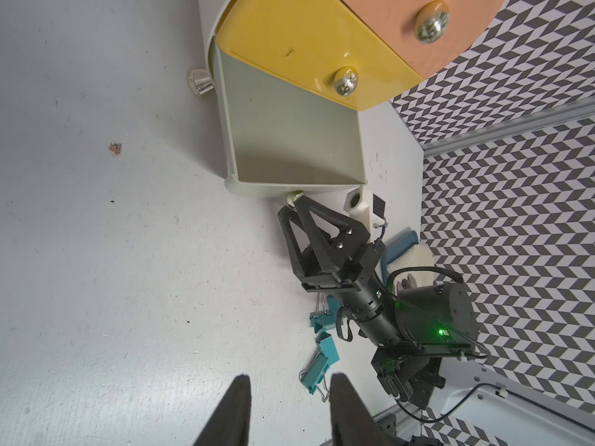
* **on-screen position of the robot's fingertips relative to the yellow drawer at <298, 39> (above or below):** Below.
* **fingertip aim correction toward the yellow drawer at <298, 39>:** 1.5 centimeters to the right; 13.0 centimeters up.
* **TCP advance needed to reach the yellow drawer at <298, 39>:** 17.4 centimeters.
